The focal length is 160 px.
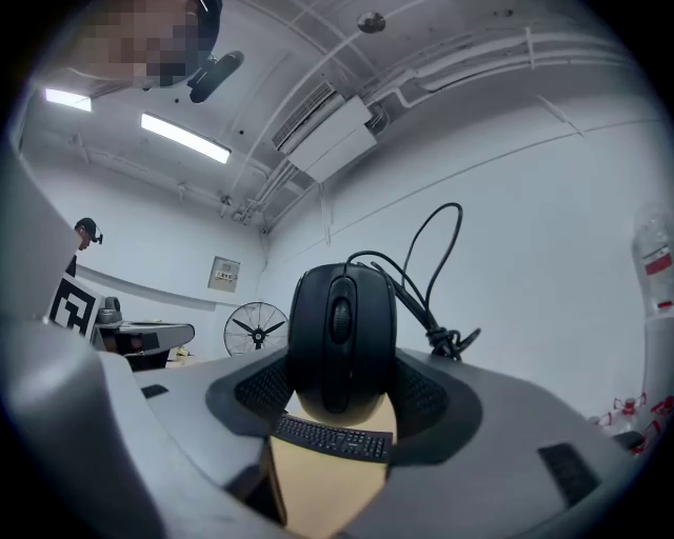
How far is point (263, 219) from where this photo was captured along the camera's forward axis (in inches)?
104.16

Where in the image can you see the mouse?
(342, 326)

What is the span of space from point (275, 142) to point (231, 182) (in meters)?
1.147

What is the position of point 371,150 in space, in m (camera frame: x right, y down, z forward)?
(0.364, -1.462, 1.652)

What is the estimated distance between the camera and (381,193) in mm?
1372

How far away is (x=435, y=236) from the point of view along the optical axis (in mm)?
963

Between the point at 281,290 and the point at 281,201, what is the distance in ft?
4.890

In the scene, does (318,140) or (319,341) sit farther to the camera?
(318,140)

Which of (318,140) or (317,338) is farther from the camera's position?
(318,140)

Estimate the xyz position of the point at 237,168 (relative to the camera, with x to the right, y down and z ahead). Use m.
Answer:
(-1.452, -1.420, 1.778)

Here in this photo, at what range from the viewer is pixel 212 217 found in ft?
7.223

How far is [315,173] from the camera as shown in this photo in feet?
5.493

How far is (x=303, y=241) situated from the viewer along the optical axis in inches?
80.51

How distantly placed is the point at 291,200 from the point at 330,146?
1.308 m

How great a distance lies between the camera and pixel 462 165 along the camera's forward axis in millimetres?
896

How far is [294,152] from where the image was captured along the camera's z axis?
4.635 feet

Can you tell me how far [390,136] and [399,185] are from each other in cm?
85.8

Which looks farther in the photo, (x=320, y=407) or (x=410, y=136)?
(x=410, y=136)
